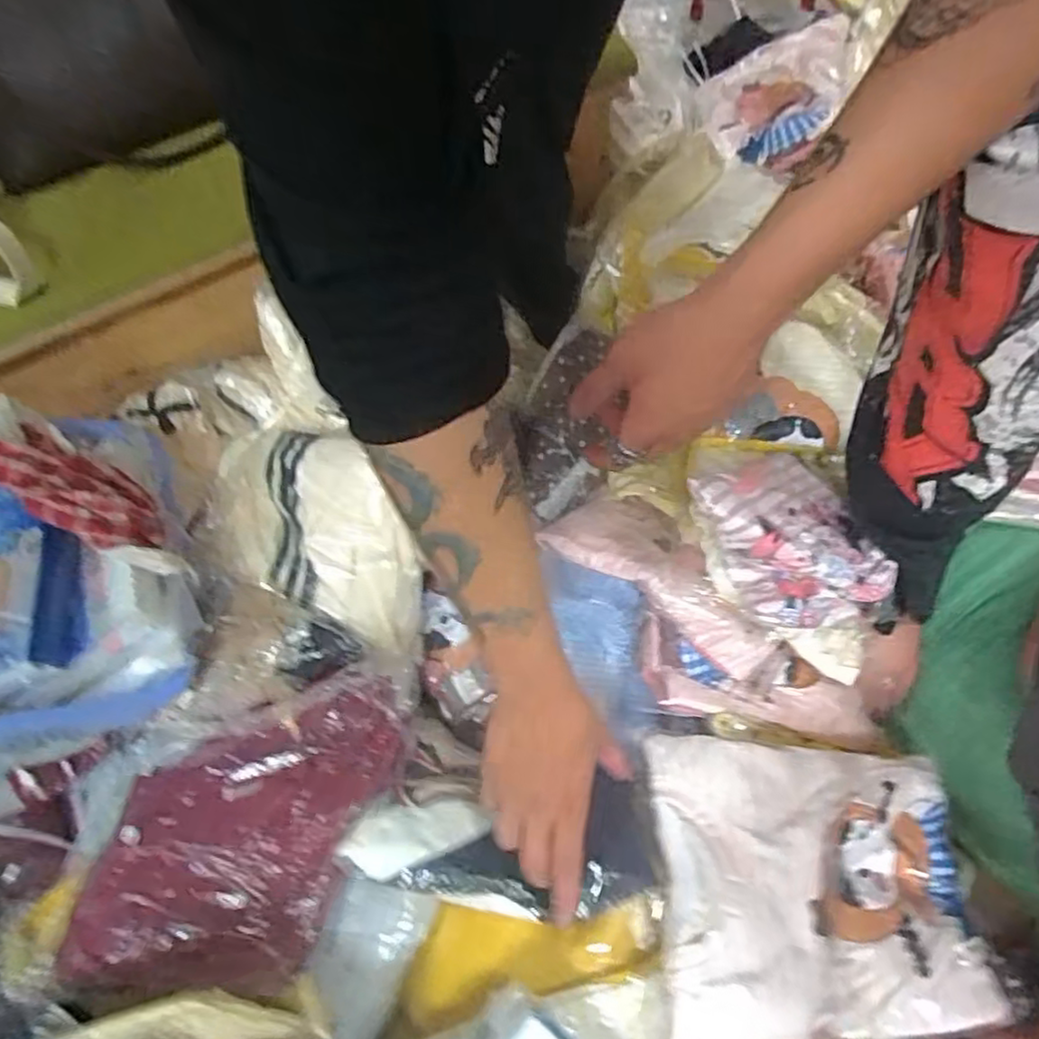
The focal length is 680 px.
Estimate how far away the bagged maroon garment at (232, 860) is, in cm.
51.3
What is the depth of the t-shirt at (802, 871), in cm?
50.9
